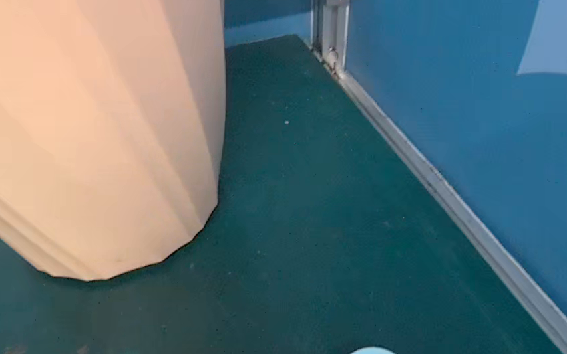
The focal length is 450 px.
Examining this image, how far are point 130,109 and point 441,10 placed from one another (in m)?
0.28

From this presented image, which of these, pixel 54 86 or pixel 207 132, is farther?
pixel 207 132

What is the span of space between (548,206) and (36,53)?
0.31m

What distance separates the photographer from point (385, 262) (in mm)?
306

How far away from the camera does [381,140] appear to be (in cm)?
40.9

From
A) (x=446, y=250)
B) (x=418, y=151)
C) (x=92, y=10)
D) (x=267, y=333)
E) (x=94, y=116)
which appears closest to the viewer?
(x=92, y=10)

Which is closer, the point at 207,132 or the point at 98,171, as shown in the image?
the point at 98,171

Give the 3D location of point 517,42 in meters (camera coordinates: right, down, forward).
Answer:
(0.159, -0.082, 0.315)

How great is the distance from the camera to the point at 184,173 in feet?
0.89

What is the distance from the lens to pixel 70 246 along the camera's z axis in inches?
10.30

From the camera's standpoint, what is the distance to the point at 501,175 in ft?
1.12

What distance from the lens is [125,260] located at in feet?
0.93

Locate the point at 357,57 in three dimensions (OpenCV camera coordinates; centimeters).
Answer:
(8.3, -12.1, 52.4)

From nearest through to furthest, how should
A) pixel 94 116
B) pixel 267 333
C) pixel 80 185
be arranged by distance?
pixel 94 116 → pixel 80 185 → pixel 267 333

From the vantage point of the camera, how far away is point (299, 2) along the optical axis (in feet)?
1.76

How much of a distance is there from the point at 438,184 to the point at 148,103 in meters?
0.26

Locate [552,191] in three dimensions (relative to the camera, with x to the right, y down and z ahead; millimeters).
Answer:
(182, 11, 301)

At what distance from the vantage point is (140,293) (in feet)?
0.95

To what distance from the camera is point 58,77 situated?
0.636ft

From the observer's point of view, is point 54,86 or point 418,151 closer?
point 54,86

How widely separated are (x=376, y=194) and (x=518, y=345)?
0.475ft

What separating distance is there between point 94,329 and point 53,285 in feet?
0.16

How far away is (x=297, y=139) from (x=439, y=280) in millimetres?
177
